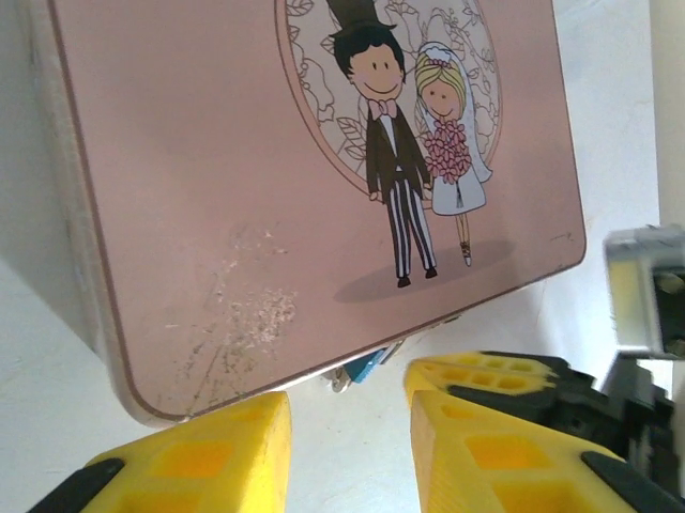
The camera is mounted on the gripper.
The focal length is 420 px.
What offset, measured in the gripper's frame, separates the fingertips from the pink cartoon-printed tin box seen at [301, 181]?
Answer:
0.015 meters to the left, 0.036 meters up, 0.060 meters forward.
